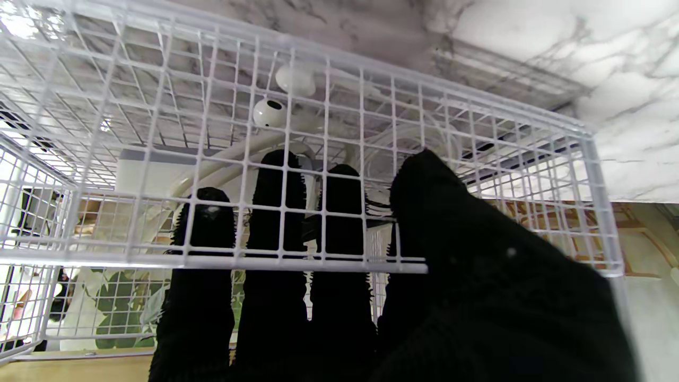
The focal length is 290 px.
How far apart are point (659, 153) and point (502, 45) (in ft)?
0.772

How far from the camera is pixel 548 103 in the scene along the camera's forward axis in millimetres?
179

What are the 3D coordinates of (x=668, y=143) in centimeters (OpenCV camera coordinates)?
(27.2, -4.1, 22.9)

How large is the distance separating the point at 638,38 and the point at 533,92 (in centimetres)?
4.7

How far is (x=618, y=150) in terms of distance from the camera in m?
0.245

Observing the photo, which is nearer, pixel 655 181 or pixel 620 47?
pixel 620 47

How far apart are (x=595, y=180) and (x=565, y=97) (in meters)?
0.053

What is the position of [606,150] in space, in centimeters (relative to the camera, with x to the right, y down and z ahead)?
(23.6, -3.8, 24.6)

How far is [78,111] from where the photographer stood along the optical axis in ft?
0.636

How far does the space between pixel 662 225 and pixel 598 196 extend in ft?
2.836

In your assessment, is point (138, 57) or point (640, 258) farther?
point (640, 258)

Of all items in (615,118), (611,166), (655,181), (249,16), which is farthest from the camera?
(655,181)

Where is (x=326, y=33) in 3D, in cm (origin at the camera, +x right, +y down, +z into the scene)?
(-0.3, -7.2, 13.0)

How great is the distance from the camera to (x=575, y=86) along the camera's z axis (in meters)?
0.163

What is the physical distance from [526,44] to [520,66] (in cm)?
1.6

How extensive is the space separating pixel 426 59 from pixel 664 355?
815mm

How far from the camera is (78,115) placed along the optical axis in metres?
0.196

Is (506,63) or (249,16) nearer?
(249,16)

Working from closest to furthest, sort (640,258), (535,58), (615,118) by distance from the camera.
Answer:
(535,58) < (615,118) < (640,258)

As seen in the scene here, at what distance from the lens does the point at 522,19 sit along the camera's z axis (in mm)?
121

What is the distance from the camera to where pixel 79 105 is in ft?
0.611

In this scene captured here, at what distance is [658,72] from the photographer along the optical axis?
150mm

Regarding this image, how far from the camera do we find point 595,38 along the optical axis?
130 mm
